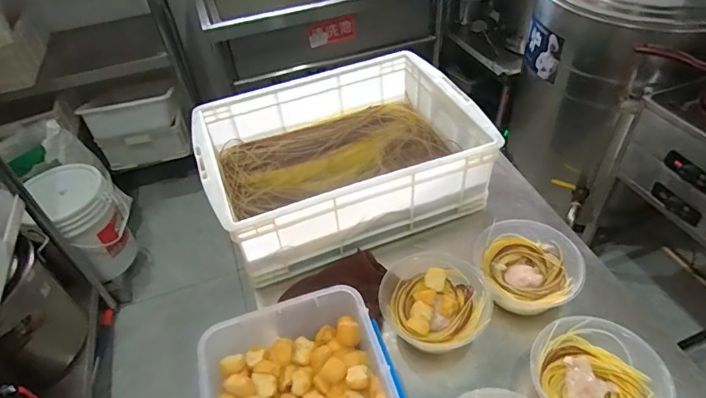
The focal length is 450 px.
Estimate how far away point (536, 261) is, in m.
0.718
